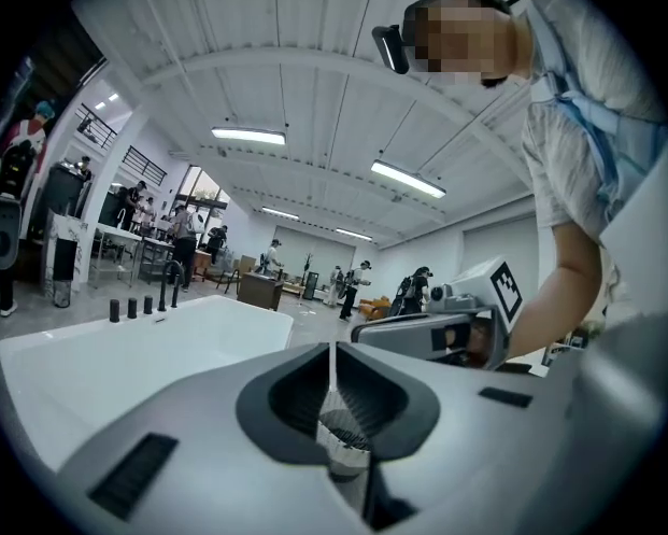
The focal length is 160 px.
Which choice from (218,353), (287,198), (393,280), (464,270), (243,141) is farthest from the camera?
(393,280)

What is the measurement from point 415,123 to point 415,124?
15 millimetres

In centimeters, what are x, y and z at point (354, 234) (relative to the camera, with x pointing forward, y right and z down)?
(493.9, 63.7, -103.8)

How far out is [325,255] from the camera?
206.20 inches

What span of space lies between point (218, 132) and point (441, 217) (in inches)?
169.37

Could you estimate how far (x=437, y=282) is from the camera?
10.643ft

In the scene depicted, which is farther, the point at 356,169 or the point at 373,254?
the point at 373,254

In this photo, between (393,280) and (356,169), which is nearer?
(356,169)

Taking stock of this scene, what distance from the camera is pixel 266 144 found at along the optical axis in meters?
2.248

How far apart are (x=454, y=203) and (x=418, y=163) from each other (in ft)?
4.245

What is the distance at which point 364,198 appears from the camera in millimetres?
3476

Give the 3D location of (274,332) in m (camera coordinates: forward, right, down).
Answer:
(1.260, -0.494, 0.544)

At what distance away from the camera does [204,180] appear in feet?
14.140

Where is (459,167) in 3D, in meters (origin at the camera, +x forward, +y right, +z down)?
(1.752, 1.813, -1.428)

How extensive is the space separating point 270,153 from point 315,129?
3.690ft

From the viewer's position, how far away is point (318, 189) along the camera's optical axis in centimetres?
352.1

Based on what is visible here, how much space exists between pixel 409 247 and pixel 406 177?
3065 mm

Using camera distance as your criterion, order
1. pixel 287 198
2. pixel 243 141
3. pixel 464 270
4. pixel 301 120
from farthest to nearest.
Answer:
1. pixel 287 198
2. pixel 464 270
3. pixel 243 141
4. pixel 301 120

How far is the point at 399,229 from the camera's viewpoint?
4666mm

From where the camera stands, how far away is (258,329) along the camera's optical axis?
1243mm

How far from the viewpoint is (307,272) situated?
5.186 meters

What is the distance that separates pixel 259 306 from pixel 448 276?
3.509 meters
